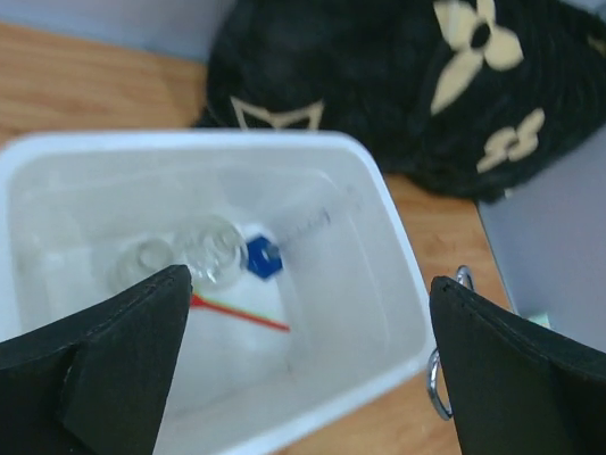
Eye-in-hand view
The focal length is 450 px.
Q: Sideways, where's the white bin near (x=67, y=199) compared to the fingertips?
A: 0.186 m left.
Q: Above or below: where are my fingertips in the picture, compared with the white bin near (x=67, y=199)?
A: Below.
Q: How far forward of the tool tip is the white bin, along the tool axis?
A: Around 0.144 m.
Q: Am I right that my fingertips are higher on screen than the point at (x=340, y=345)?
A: Yes.
